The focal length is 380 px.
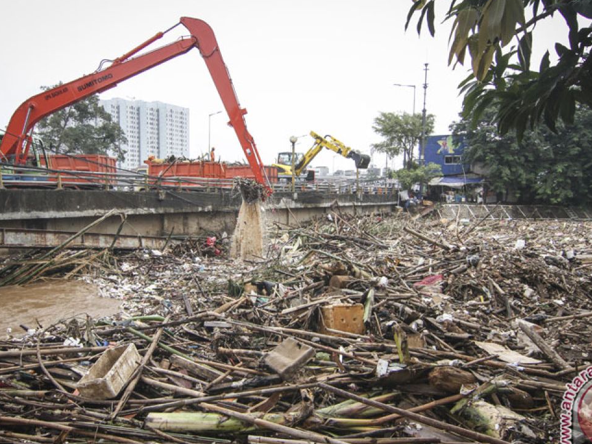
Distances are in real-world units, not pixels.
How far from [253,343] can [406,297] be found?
7.27ft

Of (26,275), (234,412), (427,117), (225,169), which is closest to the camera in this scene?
(234,412)

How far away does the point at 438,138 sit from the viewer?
3646 centimetres

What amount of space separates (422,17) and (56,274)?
9591 mm

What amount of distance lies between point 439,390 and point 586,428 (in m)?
0.97

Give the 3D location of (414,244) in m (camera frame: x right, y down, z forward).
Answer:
(3.23, 0.62, 10.17)

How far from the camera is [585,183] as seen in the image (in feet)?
90.8

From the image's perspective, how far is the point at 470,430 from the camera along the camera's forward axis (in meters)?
2.50

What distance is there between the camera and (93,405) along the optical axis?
3.07m

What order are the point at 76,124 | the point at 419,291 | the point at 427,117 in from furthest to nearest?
the point at 427,117
the point at 76,124
the point at 419,291

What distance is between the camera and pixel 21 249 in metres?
9.46

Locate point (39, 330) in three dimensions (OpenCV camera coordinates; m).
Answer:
(-3.05, 1.29, 4.58)

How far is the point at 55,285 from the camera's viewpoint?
27.7 ft

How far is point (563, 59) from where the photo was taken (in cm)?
200

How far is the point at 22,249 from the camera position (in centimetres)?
936

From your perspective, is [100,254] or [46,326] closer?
[46,326]

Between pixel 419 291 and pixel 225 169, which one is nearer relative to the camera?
pixel 419 291

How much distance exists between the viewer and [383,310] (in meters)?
4.69

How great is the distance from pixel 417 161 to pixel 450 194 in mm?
7148

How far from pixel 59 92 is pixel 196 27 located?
14.2ft

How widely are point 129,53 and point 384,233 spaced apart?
10.1 m

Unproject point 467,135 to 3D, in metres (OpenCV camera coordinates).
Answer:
(13.97, -7.06, 30.61)

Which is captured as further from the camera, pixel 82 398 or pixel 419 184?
pixel 419 184
